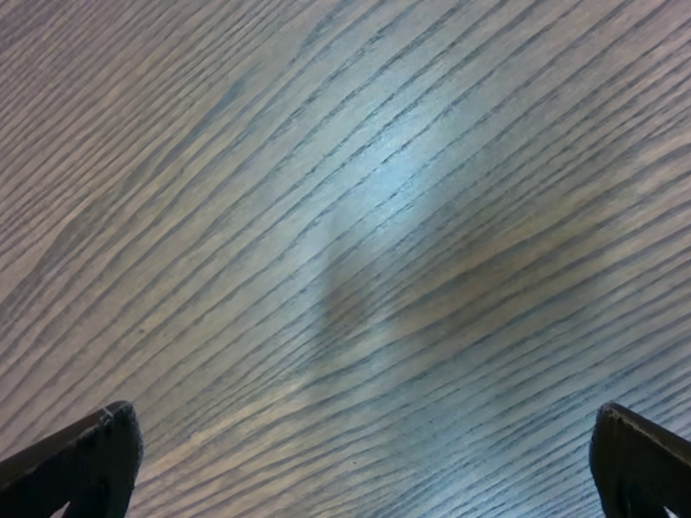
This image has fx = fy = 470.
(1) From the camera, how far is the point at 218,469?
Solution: 23 cm
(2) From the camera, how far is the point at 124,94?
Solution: 21 cm
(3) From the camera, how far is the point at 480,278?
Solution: 19 cm
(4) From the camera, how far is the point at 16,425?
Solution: 25 cm
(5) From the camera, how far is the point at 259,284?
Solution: 21 cm
